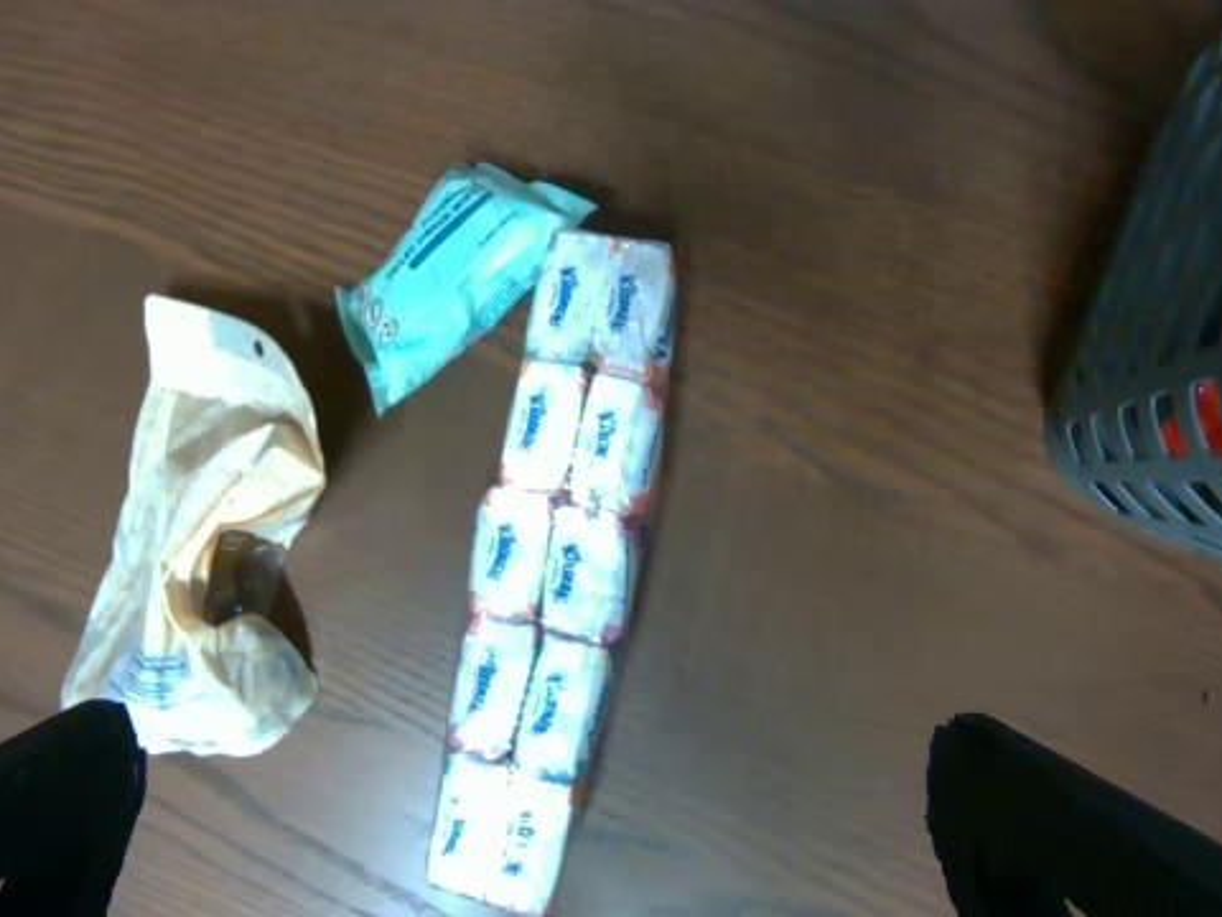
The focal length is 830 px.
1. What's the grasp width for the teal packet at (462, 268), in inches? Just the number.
2.2
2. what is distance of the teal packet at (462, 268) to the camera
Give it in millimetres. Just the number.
368
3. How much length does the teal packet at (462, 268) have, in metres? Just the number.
0.114
